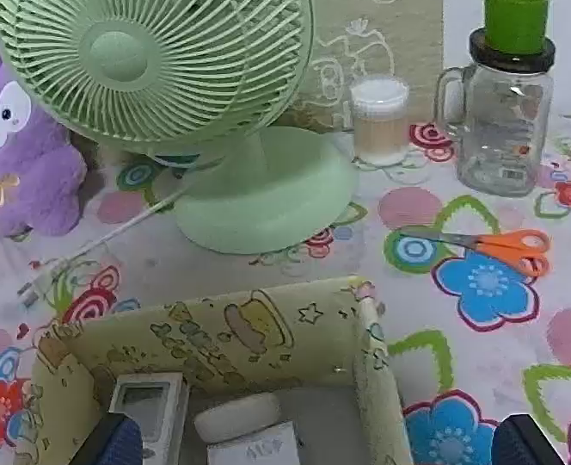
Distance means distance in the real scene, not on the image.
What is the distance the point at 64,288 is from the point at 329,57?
1.132 feet

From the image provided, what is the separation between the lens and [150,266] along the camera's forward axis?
46.3 cm

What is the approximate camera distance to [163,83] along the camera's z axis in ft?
0.989

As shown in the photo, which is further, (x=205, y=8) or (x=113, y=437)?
(x=205, y=8)

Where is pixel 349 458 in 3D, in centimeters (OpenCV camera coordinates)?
(3.8, 13.6, 29.9)

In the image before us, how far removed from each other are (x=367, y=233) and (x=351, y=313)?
160 mm

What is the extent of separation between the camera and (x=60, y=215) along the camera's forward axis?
1.676ft

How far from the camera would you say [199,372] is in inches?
12.51

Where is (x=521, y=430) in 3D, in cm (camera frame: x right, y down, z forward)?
(4.9, 4.1, 9.7)

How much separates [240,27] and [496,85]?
8.68 inches

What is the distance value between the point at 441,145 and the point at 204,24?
1.067 feet

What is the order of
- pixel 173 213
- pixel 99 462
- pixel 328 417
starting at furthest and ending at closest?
pixel 173 213 > pixel 328 417 > pixel 99 462

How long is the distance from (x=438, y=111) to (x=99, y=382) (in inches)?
16.79

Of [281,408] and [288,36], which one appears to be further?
[281,408]

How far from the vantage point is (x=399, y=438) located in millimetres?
214

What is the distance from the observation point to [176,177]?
557mm

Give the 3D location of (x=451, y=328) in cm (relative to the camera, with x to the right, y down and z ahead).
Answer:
(11.9, 6.8, 36.3)

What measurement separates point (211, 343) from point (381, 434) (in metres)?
0.120

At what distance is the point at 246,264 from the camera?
44.5 centimetres

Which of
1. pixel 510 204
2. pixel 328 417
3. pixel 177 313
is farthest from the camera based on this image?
pixel 510 204

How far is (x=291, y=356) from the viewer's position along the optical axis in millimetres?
313

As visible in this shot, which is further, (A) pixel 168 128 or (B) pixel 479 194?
(B) pixel 479 194

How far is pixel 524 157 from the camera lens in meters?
0.412
